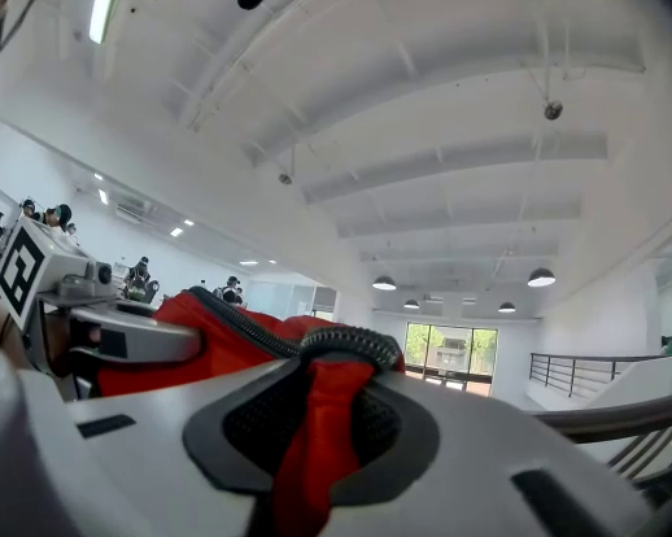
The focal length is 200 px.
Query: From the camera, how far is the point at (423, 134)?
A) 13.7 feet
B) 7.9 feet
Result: B
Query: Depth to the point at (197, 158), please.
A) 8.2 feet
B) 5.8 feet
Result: A
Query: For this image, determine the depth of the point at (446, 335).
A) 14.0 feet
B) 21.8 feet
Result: B
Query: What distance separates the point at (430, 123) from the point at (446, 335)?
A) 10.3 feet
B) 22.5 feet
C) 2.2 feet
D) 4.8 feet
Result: B
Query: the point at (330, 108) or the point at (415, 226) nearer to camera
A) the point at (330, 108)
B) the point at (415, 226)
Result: A
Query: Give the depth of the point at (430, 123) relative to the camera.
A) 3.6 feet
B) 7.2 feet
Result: B
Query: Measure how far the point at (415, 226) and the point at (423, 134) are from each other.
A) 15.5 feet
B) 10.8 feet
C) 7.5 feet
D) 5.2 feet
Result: C
